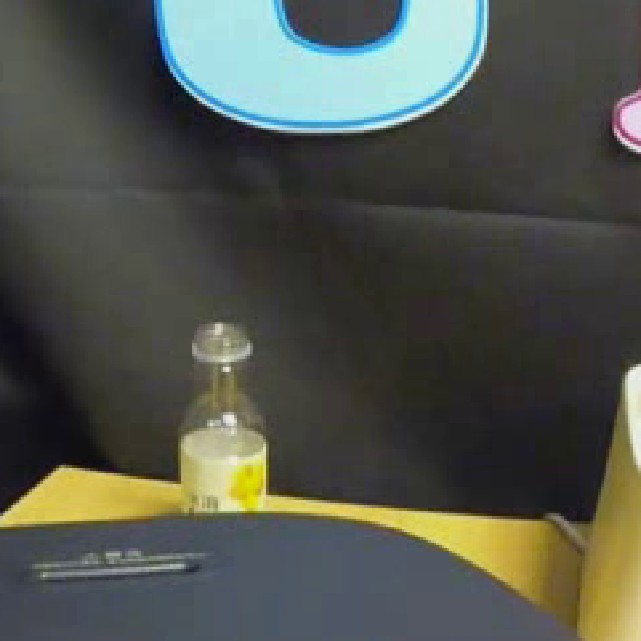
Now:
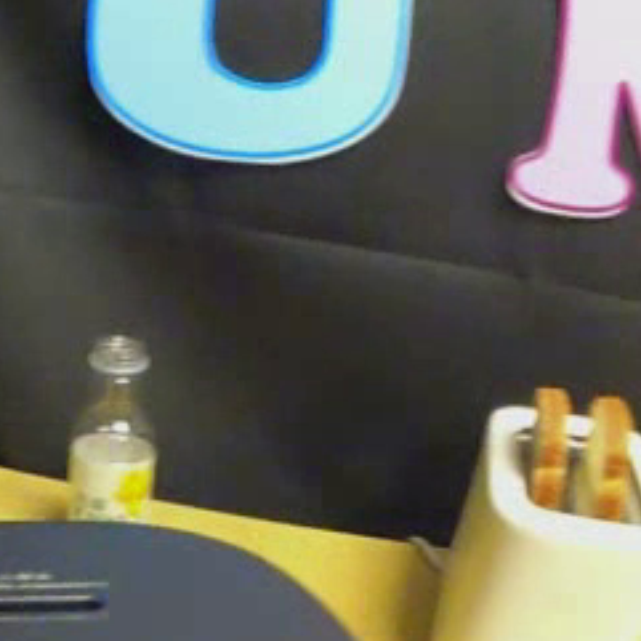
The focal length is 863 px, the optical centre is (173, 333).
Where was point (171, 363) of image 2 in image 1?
[282, 349]
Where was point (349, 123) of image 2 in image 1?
[438, 82]
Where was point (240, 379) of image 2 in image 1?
[358, 361]
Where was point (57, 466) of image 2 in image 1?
[169, 467]
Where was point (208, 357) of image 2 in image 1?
[323, 342]
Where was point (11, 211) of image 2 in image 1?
[102, 206]
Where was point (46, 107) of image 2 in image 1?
[123, 98]
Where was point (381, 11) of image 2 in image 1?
out of view
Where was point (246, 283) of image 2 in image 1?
[354, 260]
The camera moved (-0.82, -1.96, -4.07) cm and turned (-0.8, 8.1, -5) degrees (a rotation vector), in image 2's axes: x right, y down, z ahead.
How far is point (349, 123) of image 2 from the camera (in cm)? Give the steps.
In image 1: (438, 82)
Lens distortion: too large to triangulate
Depth ≈ 71.3 cm
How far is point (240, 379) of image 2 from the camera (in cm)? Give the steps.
In image 1: (358, 361)
Lens distortion: small
Corrected for the turn = (358, 361) rotated by (0.8, -8.1, 5) degrees = (231, 359)
Shift in y = 359 − 379 = -20 px
Pixels from centre = 359 − 333 = 26 px
Depth = (focal length × move down − pixels from centre × move ahead) ÷ shift = (863 × (-1.96) − 26 × (-4.07)) ÷ (-20) = (-1691.48 − (-105.82)) ÷ (-20) = -1585.66 ÷ (-20) = 79.3 cm
